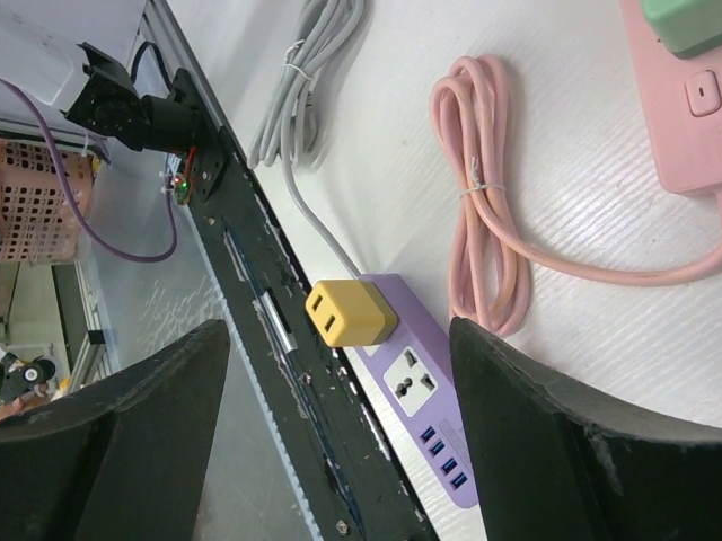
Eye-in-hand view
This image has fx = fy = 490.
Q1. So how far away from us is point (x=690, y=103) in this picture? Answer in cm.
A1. 20.7 cm

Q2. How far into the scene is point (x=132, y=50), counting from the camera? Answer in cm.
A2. 78.5 cm

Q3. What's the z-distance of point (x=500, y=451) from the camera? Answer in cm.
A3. 10.1 cm

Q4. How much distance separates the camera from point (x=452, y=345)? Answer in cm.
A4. 14.5 cm

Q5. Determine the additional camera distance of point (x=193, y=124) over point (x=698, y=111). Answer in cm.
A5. 36.8 cm

